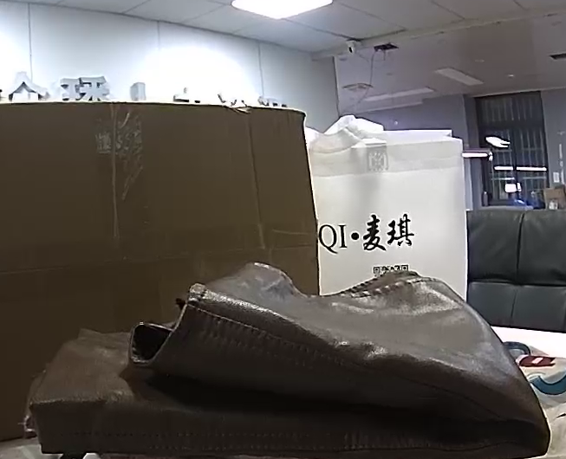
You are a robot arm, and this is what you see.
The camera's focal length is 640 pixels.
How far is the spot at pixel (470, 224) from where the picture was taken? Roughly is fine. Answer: 195 cm
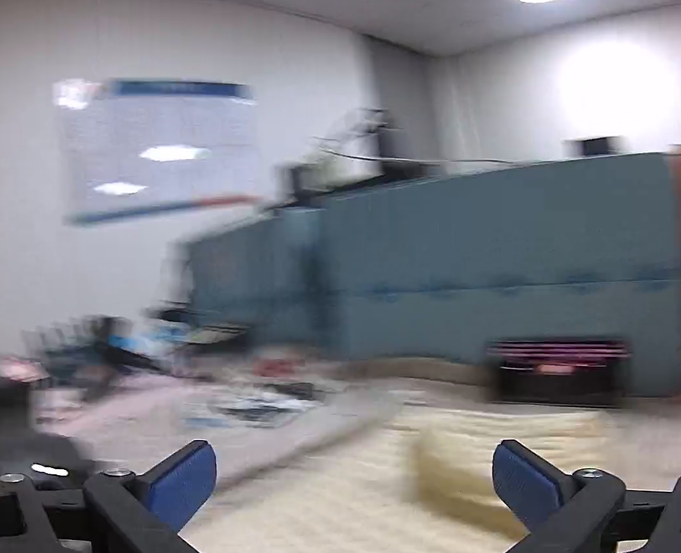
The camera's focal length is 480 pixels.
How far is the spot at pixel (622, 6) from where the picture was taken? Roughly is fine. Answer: 309 cm
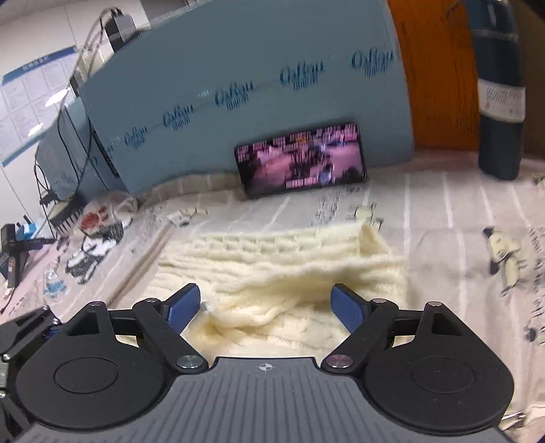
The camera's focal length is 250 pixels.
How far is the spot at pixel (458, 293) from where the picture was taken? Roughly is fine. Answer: 13 cm
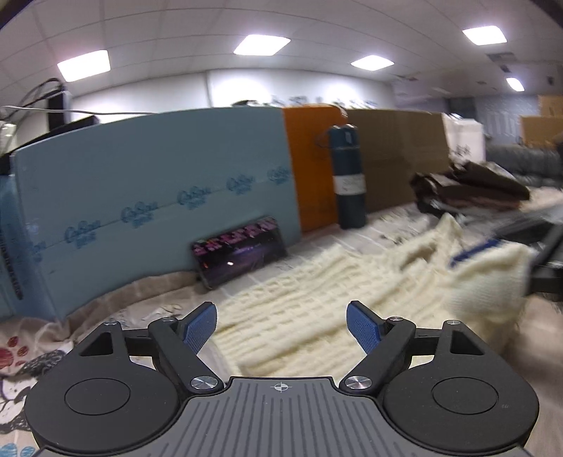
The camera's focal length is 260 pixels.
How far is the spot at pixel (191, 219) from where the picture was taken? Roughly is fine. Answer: 38 cm
